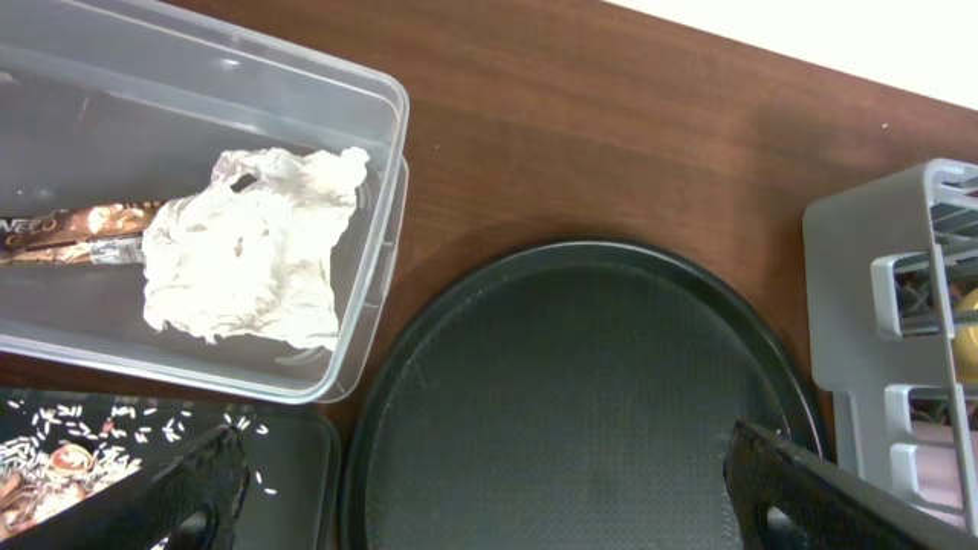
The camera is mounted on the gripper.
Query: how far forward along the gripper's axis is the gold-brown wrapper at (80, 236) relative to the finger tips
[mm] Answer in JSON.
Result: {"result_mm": 204}
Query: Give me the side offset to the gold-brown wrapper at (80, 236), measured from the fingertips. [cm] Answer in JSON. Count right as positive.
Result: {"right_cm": -24.6}
